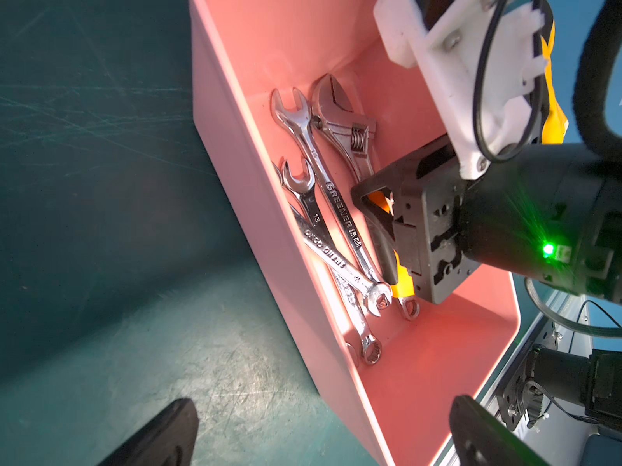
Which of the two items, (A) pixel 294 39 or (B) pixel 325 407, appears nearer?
(A) pixel 294 39

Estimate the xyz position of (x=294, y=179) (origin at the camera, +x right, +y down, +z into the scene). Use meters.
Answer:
(-0.011, -0.035, 0.184)

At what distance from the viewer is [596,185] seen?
0.093 meters

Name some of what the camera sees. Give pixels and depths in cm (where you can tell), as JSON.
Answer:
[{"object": "long wall", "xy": [240, 161]}, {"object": "adjustable wrench", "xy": [344, 125], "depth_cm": 20.2}]

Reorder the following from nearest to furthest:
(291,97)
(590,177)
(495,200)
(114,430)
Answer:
(590,177) → (495,200) → (114,430) → (291,97)

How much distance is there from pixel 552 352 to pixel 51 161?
0.570 metres

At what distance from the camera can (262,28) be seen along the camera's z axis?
0.400ft

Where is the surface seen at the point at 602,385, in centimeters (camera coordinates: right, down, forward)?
(36.4, 17.8, 29.6)

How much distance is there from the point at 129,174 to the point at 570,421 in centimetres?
77.7

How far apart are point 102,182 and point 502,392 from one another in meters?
0.474

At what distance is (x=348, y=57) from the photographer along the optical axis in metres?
0.187

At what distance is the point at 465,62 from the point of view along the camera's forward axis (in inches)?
3.93

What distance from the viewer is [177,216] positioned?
0.153 metres

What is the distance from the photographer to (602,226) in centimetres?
9.0

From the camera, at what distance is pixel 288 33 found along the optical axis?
0.133 m

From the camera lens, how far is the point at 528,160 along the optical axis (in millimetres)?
113

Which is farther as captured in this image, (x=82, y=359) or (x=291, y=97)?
(x=291, y=97)

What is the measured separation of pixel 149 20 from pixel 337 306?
20.2 centimetres
